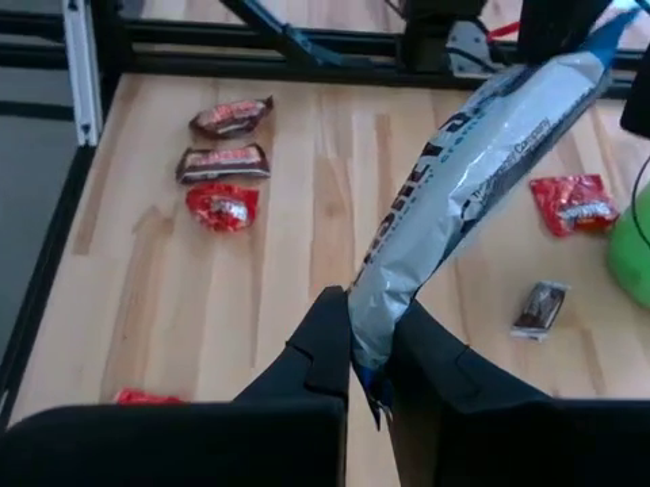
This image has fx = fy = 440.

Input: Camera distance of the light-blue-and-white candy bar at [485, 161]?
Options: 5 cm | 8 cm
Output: 8 cm
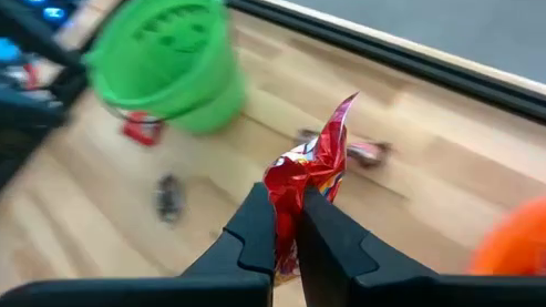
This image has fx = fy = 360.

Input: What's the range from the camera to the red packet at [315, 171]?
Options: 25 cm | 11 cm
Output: 11 cm
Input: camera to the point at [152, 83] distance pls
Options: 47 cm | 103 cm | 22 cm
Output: 47 cm
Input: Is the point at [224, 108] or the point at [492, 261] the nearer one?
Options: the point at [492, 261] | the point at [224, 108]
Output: the point at [492, 261]
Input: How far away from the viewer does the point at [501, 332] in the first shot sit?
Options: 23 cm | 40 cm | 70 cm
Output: 40 cm
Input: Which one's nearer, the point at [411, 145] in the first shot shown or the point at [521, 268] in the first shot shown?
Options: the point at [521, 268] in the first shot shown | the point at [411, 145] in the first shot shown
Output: the point at [521, 268] in the first shot shown
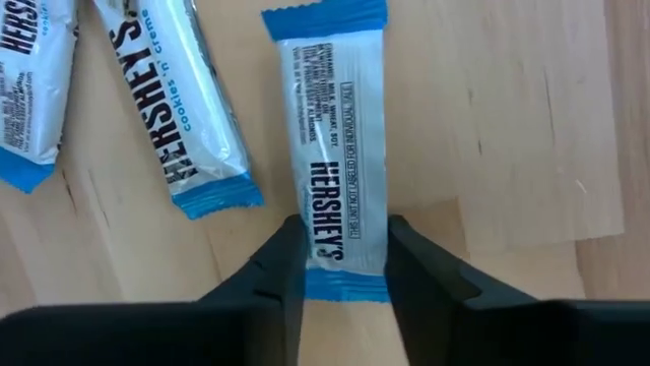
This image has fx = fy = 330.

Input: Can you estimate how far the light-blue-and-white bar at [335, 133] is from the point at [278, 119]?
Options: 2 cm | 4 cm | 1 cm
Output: 2 cm
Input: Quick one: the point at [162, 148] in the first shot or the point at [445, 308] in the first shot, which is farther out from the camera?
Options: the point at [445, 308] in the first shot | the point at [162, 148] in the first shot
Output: the point at [162, 148] in the first shot
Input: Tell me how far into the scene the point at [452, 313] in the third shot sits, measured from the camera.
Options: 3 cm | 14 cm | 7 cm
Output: 7 cm
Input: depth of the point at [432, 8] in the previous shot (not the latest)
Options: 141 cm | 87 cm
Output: 141 cm
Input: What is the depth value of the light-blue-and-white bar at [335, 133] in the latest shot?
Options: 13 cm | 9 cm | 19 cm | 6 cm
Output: 9 cm
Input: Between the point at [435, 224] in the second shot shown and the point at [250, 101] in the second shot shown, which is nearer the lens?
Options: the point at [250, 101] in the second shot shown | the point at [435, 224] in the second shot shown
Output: the point at [435, 224] in the second shot shown
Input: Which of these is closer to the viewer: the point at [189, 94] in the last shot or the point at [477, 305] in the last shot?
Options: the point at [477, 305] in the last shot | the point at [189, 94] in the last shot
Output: the point at [477, 305] in the last shot
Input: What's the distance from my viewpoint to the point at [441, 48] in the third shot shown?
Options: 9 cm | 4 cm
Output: 9 cm
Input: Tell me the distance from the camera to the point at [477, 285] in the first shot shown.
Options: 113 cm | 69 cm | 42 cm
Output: 42 cm
